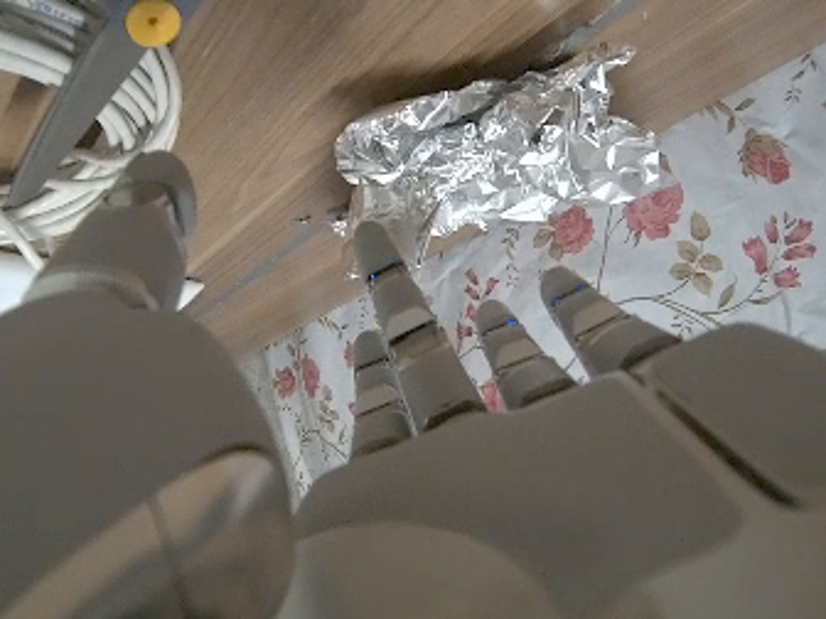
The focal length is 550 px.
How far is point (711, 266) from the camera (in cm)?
52.2
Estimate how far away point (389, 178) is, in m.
0.277
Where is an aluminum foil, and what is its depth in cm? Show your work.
Pixel: (507, 141)
Endpoints: (352, 194), (625, 121)
Size in pixels = sqrt((625 - 352)**2 + (194 - 121)**2) = 283 px
True size ~ 17.0 cm
Depth = focal length * true size / size in pixels = 550 * 17.0 / 283 = 33.0 cm
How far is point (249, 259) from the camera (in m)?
0.512
